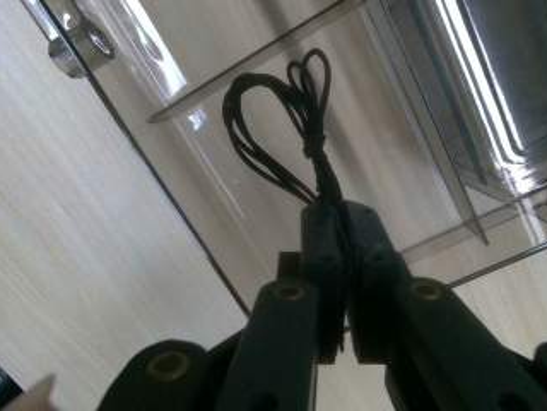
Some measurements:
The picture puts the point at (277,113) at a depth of 0.178 m.
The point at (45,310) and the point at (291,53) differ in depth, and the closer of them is the point at (291,53).
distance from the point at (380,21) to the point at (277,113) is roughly 0.062 m
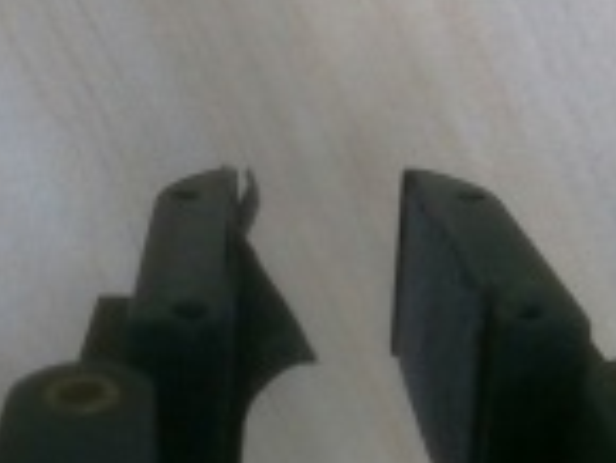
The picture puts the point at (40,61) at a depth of 0.141 m.
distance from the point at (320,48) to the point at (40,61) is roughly 0.044 m
